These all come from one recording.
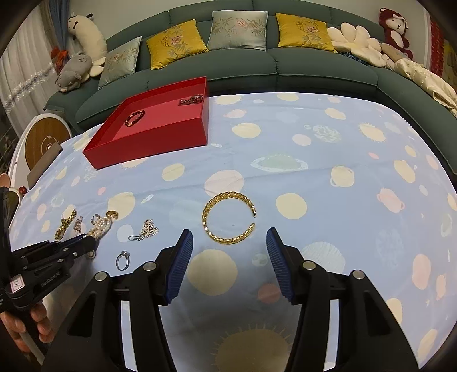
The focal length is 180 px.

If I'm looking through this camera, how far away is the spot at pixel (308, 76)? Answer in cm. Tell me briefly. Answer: It's 71.5 cm away.
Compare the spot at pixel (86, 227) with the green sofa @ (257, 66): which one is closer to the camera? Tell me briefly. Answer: Closer: the spot at pixel (86, 227)
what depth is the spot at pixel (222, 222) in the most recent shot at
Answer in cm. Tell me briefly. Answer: Close to 18.1 cm.
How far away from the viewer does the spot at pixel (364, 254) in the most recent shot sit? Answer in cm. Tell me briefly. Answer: That's 12.9 cm.
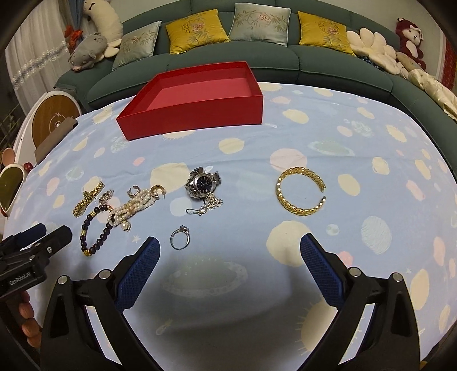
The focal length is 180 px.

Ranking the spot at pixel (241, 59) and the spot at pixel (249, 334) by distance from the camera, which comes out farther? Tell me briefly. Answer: The spot at pixel (241, 59) is further away.
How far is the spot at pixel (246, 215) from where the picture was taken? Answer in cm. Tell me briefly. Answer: 17.1 cm from the camera.
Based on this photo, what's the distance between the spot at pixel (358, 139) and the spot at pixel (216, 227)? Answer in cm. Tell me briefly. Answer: Straight line: 26.6 cm.
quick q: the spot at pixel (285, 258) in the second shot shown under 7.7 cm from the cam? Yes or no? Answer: no
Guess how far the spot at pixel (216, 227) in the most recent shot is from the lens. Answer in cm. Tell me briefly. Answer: The camera is 16.5 cm from the spot at pixel (216, 227) in the most recent shot.
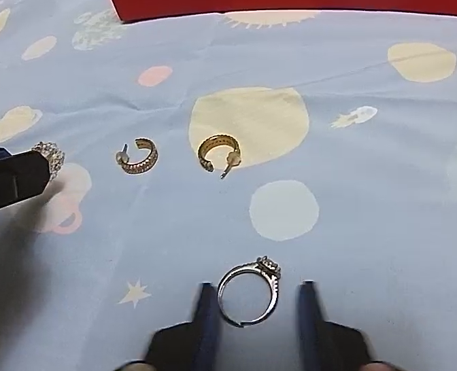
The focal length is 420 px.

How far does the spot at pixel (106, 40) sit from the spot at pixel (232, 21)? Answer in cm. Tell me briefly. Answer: Looks like 8.6 cm.
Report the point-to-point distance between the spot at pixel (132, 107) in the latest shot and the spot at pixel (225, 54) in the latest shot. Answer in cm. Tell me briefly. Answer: Looks like 5.7 cm.
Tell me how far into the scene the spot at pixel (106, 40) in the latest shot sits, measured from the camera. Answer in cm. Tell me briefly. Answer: 25.7 cm.
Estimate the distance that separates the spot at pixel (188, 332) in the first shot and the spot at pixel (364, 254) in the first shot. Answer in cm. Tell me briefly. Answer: I'd say 18.3 cm.
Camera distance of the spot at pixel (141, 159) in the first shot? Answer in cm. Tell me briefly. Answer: About 27.0 cm from the camera.
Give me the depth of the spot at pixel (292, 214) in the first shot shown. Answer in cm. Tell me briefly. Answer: Depth: 17.5 cm.
